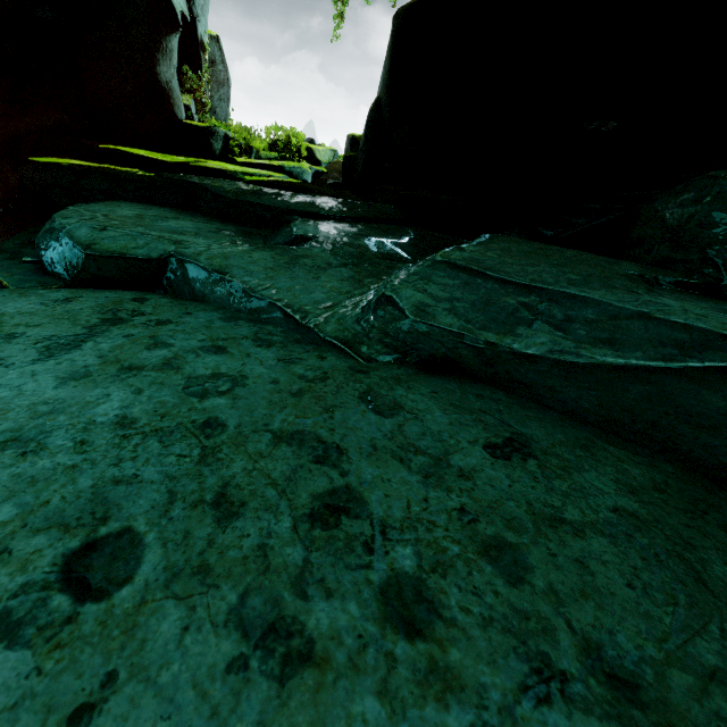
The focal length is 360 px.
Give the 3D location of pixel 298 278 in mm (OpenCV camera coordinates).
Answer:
(-516, -669, 2873)

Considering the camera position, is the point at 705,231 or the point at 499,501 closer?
the point at 499,501

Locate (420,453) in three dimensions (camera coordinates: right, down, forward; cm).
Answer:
(21, 33, 134)

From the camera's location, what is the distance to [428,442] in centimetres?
140

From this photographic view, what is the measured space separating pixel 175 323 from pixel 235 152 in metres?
10.0

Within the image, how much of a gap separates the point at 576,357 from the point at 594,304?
1.39 feet

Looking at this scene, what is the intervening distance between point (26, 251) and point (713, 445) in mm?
6838

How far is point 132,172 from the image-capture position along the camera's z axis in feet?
22.7

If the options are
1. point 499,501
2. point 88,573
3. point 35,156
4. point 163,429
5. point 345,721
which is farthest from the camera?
point 35,156

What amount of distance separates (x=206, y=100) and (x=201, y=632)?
1330 centimetres

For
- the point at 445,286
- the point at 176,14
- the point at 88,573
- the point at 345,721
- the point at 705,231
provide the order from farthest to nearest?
the point at 176,14
the point at 705,231
the point at 445,286
the point at 88,573
the point at 345,721

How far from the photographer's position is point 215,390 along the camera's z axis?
1572 mm

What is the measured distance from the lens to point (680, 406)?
1477 millimetres

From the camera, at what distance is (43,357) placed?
175cm

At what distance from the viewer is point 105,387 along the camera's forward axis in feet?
4.99

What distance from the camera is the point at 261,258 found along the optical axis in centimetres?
315

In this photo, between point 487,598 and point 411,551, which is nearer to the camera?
point 487,598

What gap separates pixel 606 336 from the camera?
1.66 meters

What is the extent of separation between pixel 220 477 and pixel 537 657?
0.93m

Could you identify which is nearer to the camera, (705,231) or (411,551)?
(411,551)

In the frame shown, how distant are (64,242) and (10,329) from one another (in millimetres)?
1699

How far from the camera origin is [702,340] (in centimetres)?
147

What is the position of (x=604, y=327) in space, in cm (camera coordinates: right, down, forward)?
(114, -17, 171)
